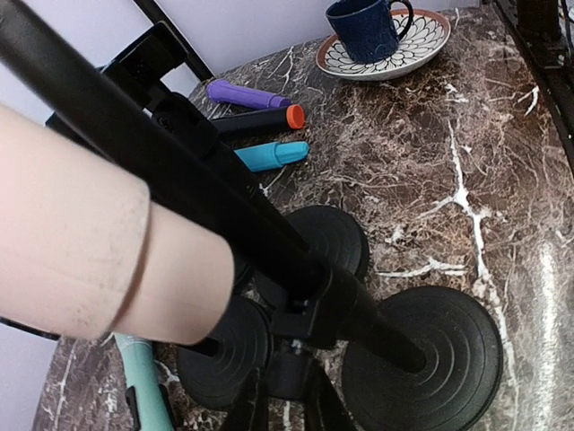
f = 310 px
[request] If a scanner bar swept this photo starting at its right side, which would it pass over later, the teal microphone at pixel (144, 397) or the blue cup at pixel (361, 22)?
[reply] the teal microphone
[request] Tracing a straight line with your finger from the teal microphone at pixel (144, 397) toward the blue cup at pixel (361, 22), do you move right or left?
[reply] right
[request] Flicking between left and right images of a stereo camera here, which would appear to jump less: the blue cup at pixel (361, 22) or the teal microphone at pixel (144, 397)?
[reply] the blue cup
[request] Taking the top-left corner as the origin, which would have the minimum y pixel coordinate, the blue cup at pixel (361, 22) or the teal microphone at pixel (144, 397)?
[reply] the blue cup
